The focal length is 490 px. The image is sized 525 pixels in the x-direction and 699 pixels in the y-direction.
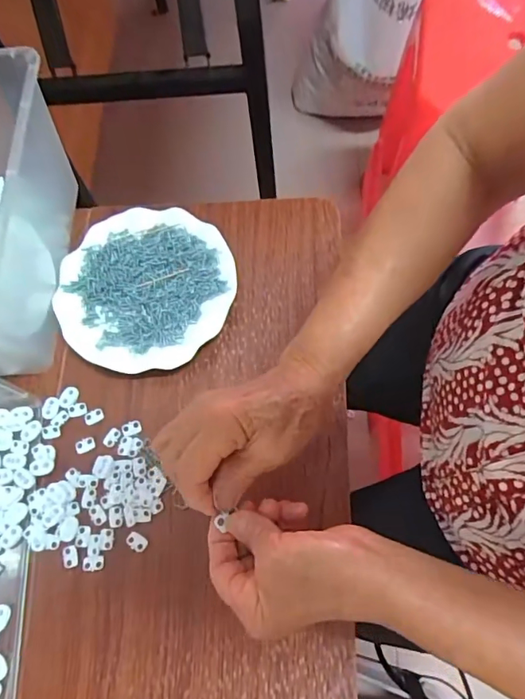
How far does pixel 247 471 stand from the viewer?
0.30 metres

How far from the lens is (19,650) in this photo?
39.2 cm

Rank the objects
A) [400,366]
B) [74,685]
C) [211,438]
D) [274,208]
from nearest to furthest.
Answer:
1. [211,438]
2. [74,685]
3. [400,366]
4. [274,208]

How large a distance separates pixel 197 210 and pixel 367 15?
0.82 metres

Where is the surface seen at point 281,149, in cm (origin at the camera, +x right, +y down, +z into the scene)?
(4.7, -50.9, 129.0)

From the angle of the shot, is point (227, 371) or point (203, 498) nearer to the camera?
point (203, 498)

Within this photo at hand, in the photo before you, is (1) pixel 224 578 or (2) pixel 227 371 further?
(2) pixel 227 371

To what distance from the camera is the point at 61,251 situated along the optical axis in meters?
0.55

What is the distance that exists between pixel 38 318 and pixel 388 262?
372mm

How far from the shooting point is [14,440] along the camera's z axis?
46.1cm

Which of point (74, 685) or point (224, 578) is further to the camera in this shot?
point (74, 685)

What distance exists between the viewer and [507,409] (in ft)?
0.98

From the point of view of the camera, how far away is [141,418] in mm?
467

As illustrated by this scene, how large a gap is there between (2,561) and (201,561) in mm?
179

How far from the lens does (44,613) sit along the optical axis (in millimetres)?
404

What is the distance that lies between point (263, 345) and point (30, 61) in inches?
13.49

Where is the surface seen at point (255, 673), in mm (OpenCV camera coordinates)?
(-6, 265, 378)

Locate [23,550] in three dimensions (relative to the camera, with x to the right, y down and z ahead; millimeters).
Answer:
(-214, 181, 420)

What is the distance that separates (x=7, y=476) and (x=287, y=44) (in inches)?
67.00

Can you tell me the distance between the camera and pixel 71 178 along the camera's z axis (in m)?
0.58

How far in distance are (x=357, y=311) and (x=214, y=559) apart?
0.19 metres

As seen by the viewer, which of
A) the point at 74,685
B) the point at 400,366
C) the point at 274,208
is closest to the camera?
the point at 74,685

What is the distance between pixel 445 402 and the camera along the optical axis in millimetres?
359
